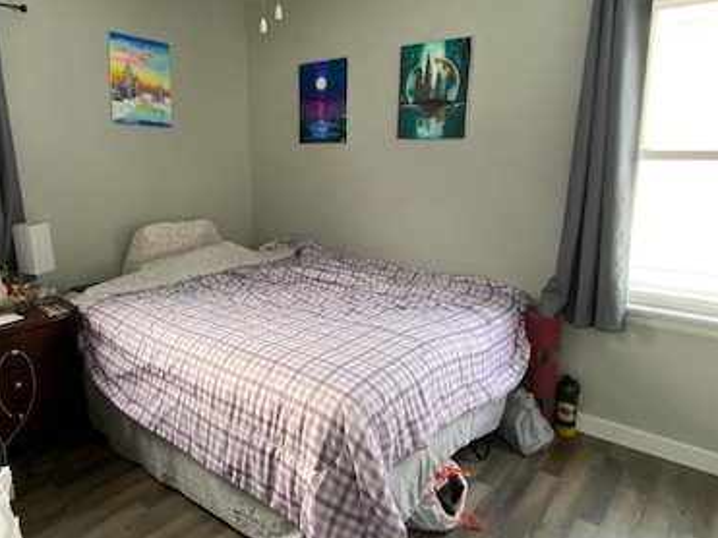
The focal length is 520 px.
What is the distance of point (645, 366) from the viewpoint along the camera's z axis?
2652 millimetres

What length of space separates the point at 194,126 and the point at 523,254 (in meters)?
2.23

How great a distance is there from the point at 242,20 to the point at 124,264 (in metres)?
1.94

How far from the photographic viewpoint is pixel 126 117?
9.67 ft

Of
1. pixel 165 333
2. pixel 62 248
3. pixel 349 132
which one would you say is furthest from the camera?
pixel 349 132

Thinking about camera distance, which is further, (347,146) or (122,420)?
(347,146)

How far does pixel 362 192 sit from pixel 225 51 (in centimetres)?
144

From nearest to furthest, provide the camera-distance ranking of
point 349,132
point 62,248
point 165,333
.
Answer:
point 165,333 → point 62,248 → point 349,132

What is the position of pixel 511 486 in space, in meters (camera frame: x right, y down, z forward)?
(0.63, 0.93, 2.38)

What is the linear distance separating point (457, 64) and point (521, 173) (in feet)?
2.25

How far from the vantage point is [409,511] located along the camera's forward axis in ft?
6.33

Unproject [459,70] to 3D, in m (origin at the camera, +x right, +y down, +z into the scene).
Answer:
(0.52, -1.08, 2.84)

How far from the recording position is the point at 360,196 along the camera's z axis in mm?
3322

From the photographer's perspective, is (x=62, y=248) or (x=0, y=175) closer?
(x=0, y=175)

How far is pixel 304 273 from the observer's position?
3.05 m

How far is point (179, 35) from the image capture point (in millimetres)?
3173

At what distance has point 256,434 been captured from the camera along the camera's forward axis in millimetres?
1743

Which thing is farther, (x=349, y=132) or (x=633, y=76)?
(x=349, y=132)

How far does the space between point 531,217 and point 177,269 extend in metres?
1.94

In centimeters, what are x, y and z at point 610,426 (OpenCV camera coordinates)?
(120, 76, 277)

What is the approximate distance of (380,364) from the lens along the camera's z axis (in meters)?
1.82

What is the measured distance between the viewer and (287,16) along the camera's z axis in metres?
3.40

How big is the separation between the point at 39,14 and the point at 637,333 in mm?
3410
